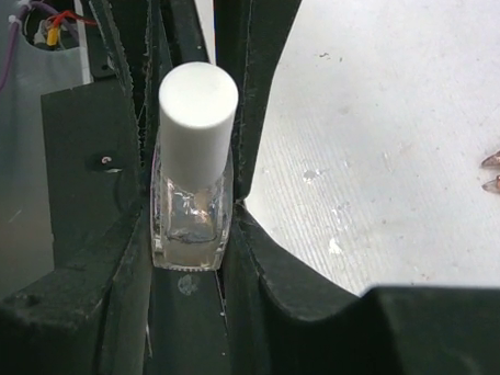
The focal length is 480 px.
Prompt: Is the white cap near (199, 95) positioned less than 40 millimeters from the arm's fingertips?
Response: nope

